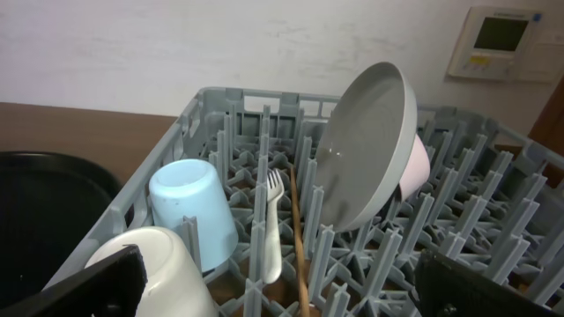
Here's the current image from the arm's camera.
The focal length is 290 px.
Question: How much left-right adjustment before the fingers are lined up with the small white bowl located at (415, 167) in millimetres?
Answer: Right 156mm.

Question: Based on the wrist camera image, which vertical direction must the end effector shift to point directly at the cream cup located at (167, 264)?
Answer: Down.

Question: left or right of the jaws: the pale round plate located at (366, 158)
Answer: Right.

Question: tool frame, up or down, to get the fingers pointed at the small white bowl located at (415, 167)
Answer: Down.

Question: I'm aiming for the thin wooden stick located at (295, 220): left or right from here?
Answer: Right.

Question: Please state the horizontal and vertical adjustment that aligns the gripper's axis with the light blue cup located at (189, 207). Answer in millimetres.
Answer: Left 73mm, down 62mm.

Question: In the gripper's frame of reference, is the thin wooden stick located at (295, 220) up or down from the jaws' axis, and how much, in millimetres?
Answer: Down 137mm.

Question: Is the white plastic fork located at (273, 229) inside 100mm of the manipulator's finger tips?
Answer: No.

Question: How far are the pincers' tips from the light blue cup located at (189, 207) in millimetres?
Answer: ~155mm.

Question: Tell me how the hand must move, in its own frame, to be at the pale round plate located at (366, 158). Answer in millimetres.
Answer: Right 92mm, down 59mm, forward 210mm.

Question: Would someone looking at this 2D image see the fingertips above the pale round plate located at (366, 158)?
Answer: No.

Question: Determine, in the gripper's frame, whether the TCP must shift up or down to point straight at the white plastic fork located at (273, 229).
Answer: Down.

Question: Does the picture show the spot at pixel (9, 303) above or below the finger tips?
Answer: Below.

